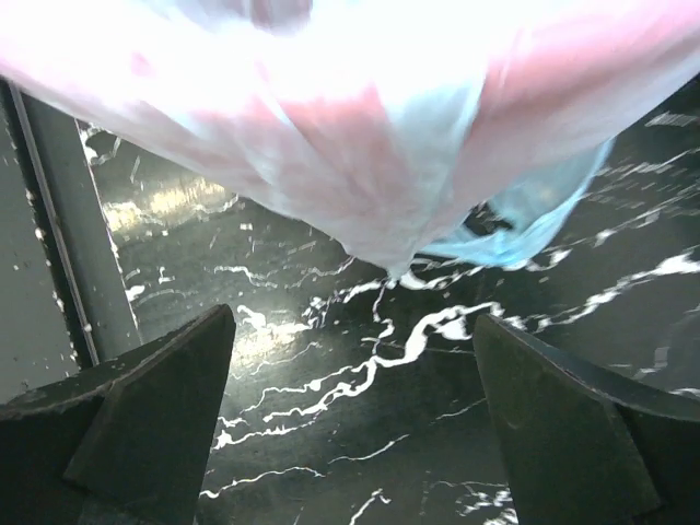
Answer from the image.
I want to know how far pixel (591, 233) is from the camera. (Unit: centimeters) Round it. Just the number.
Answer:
29
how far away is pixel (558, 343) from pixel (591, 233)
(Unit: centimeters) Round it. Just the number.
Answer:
8
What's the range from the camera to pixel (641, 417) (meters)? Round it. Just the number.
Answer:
0.06
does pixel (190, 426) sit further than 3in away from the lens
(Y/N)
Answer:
Y
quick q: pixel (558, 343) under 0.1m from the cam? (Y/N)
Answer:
N
